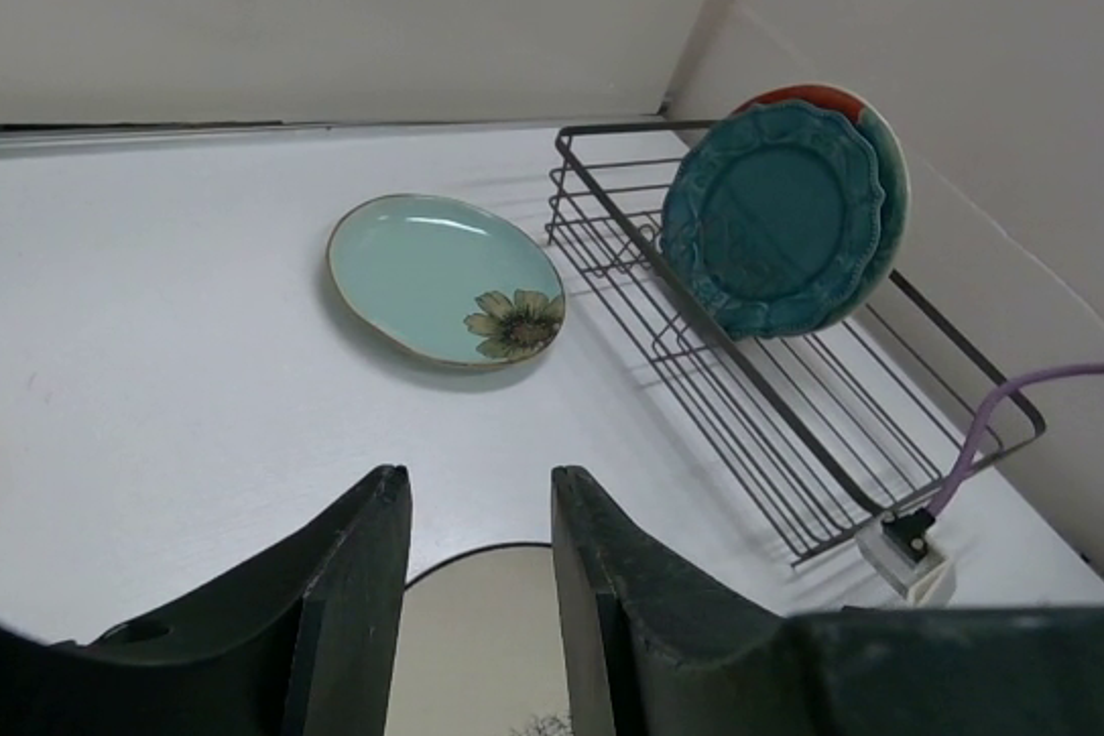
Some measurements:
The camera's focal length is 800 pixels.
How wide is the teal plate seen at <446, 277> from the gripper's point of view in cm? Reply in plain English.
roughly 19.9 cm

